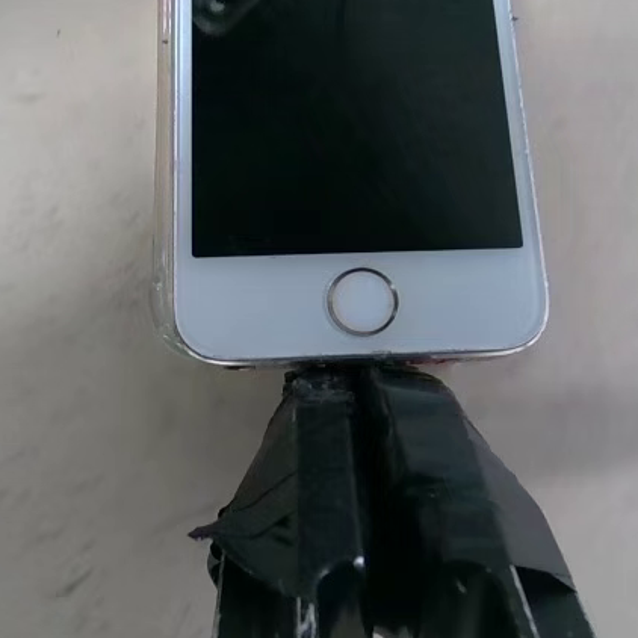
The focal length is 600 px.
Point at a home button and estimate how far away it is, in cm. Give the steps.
Position in the image: (359, 303)
Edges: (327, 301), (395, 301)
Apparent size = 395 - 327 = 68 px
True size ≈ 1.0 cm
Depth = focal length * true size / apparent size = 600 * 1.0 / 68 = 8.8 cm
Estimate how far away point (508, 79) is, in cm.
9.5
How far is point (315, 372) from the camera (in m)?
0.090
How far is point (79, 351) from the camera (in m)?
0.102
